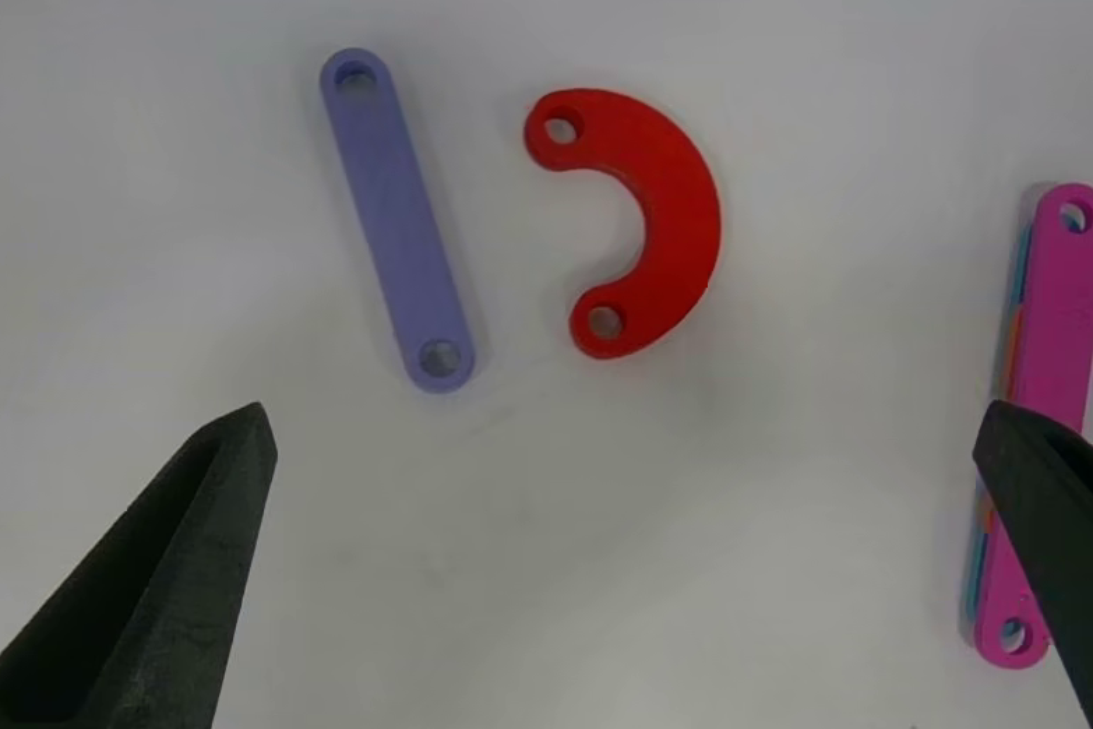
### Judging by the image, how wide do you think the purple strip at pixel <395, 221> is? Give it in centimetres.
Maybe 1.8 centimetres.

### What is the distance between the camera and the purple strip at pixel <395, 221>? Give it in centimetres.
Somewhere near 22.1 centimetres.

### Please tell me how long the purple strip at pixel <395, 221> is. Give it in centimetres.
I'd put the purple strip at pixel <395, 221> at 8.7 centimetres.

